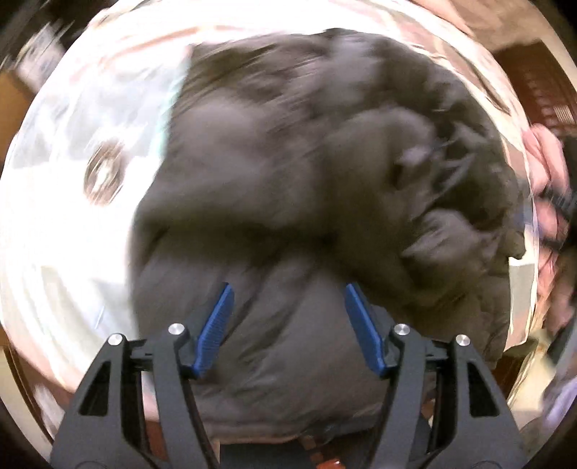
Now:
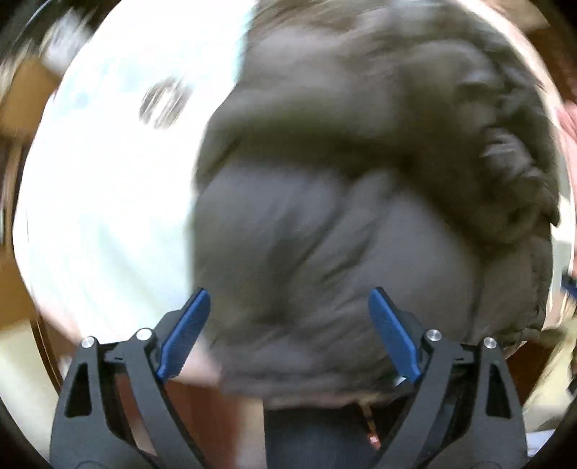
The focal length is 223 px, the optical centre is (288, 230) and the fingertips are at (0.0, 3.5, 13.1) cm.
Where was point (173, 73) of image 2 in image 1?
[113, 138]
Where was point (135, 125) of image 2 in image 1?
[77, 199]
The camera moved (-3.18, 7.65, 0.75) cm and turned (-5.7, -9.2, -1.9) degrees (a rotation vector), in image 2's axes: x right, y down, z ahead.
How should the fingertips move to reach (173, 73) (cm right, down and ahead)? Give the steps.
In image 1: (113, 138)
Lens distortion: too large to triangulate
Estimated depth: about 18.3 cm
Right of the camera: about -13.2 cm
Down from the camera: about -18.2 cm
Offset = (right, down, depth) - fingertips = (-13.2, -18.2, 18.3) - (0.0, 3.5, 13.1) = (-13.2, -21.7, 5.2) cm
Would the fingertips close on that exact spot? no
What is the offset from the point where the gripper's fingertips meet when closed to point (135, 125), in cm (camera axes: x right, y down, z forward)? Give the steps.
In image 1: (77, 199)
Lens distortion: too large to triangulate
Estimated depth: about 18.0 cm
Right of the camera: about -16.8 cm
Down from the camera: about -11.5 cm
Offset = (right, down, depth) - fingertips = (-16.8, -11.5, 18.0) - (0.0, 3.5, 13.1) = (-16.8, -15.0, 4.9) cm
Would the fingertips close on that exact spot? no
